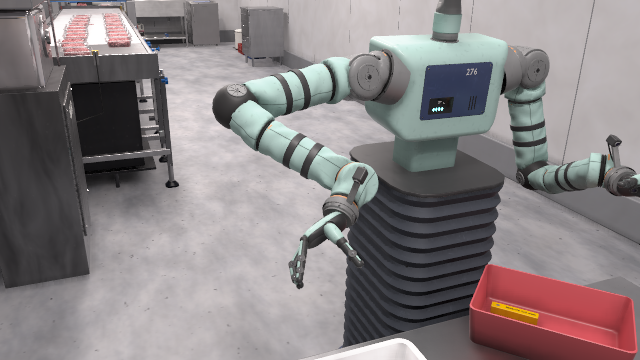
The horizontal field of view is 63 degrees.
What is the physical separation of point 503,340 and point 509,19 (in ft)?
10.83

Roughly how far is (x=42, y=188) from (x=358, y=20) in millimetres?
4446

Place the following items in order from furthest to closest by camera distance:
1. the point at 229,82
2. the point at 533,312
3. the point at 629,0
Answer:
1. the point at 229,82
2. the point at 629,0
3. the point at 533,312

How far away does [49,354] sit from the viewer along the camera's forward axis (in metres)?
2.09

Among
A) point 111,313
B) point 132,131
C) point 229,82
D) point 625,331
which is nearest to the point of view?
point 625,331

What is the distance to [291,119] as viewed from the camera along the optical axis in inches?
215.84

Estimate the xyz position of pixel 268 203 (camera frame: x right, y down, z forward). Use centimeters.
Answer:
(-34.3, 15.7, 348.6)

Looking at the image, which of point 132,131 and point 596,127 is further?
point 132,131

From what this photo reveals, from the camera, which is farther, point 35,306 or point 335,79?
point 35,306

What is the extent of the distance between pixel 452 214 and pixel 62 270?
6.882ft

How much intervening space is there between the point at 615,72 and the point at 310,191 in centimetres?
203.2

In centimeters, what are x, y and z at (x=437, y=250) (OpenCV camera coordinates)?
(29.3, 17.6, 130.5)

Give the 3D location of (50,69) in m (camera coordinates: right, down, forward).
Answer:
(-1.357, -0.557, 2.636)

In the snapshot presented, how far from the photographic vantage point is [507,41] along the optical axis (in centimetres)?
386.2

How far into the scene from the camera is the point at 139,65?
3279mm

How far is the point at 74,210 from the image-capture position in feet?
8.22

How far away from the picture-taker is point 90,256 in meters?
2.81

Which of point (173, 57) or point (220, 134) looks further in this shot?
point (173, 57)

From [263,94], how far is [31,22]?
172.1cm

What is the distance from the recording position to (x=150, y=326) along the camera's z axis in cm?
226.5

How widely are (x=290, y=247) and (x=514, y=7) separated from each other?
2.39 m

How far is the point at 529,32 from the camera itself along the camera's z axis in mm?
3652

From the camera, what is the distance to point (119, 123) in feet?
11.72
